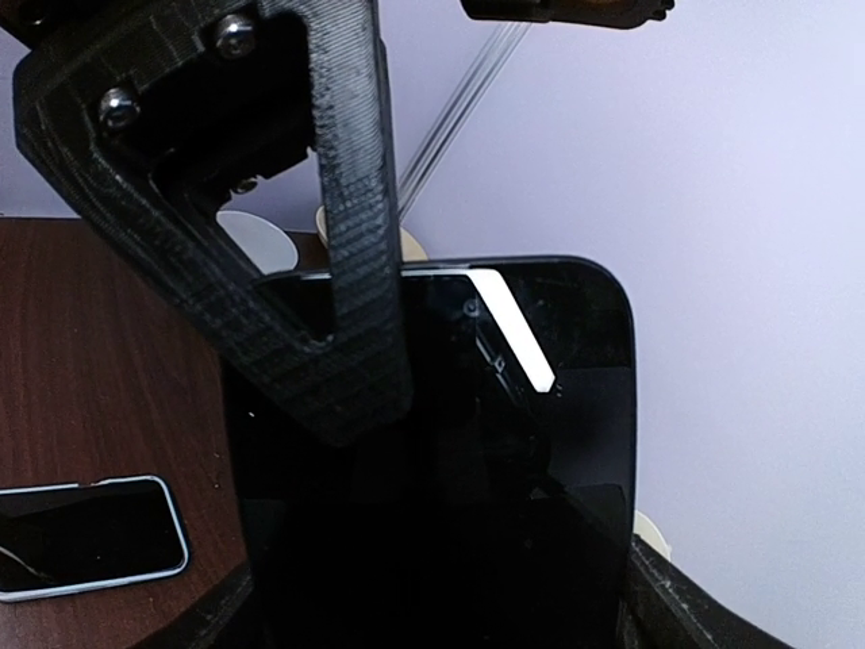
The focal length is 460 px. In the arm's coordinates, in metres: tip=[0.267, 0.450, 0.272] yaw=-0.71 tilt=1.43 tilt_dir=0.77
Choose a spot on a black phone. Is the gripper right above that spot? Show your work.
Black phone: at (110, 533)
Going straight down, the gripper lands at: (446, 567)
Error right in the image ≈ -0.121 m
Error up in the image ≈ 0.070 m
Image right, in the arm's axes = (cos(yaw), sin(yaw)) = (cos(-0.71), sin(-0.71)) = (0.758, -0.652)
Image up, in the arm's axes = (-sin(yaw), cos(yaw)) = (0.652, 0.758)
Move = error right × image right + error up × image up = -0.121 × (0.758, -0.652) + 0.070 × (0.652, 0.758) = (-0.046, 0.132) m
New position = tip + move = (0.267, 0.450) + (-0.046, 0.132) = (0.221, 0.582) m
Length of the move = √((-0.046)² + 0.132²) = 0.140 m
Lined up (within 0.02 m)? 0.140 ≥ 0.02, so no
